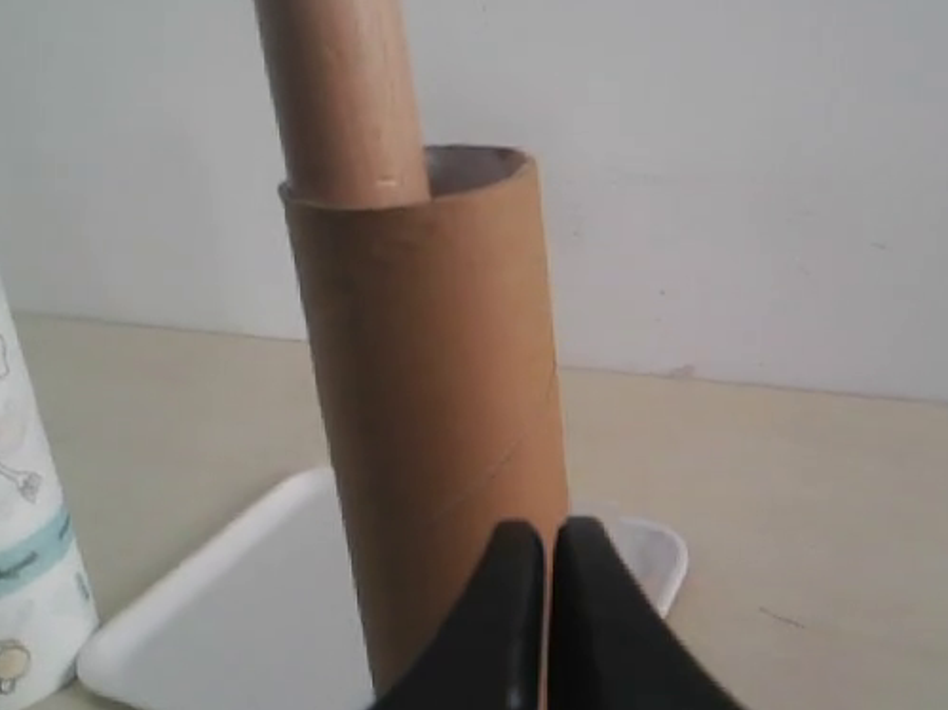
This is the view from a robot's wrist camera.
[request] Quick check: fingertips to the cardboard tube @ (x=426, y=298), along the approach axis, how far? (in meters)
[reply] Roughly 0.056 meters.
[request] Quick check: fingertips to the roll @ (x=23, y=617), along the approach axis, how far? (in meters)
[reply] Roughly 0.260 meters.
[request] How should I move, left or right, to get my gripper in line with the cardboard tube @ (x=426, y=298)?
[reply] It's left for the cardboard tube @ (x=426, y=298).
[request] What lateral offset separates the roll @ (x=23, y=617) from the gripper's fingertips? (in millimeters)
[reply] Estimate: 239 millimeters left.
